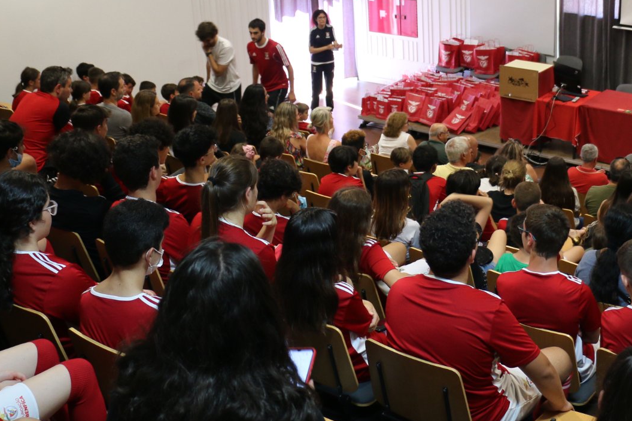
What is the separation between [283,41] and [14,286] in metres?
9.83

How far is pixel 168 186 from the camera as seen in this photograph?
5.34 metres

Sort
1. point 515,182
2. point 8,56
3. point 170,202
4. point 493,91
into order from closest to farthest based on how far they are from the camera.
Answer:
1. point 170,202
2. point 515,182
3. point 8,56
4. point 493,91

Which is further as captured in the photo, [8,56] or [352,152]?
[8,56]

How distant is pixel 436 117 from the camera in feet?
38.5

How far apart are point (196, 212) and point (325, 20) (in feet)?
23.8

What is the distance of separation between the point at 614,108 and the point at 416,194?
4.78 m

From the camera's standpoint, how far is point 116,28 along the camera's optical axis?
10.8 m

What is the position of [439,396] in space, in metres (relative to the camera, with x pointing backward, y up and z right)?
(-3.34, -0.69, 0.46)

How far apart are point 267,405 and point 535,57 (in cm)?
1115

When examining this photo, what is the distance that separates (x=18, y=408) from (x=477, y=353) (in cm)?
152

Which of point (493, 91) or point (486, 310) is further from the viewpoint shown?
point (493, 91)

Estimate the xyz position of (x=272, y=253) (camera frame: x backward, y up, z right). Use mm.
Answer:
(-4131, -191, -192)

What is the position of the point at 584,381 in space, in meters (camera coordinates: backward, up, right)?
(-4.07, -0.79, 1.23)

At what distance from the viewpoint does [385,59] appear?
14.3 meters

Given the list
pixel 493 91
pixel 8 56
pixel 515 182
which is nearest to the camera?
pixel 515 182

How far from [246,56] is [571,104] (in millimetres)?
4800

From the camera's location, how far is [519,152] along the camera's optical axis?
23.7 feet

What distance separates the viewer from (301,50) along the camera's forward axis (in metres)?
13.5

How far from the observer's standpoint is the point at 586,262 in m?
5.04

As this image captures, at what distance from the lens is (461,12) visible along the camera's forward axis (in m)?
13.0

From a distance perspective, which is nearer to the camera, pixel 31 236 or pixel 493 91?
pixel 31 236

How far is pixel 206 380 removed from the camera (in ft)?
5.99
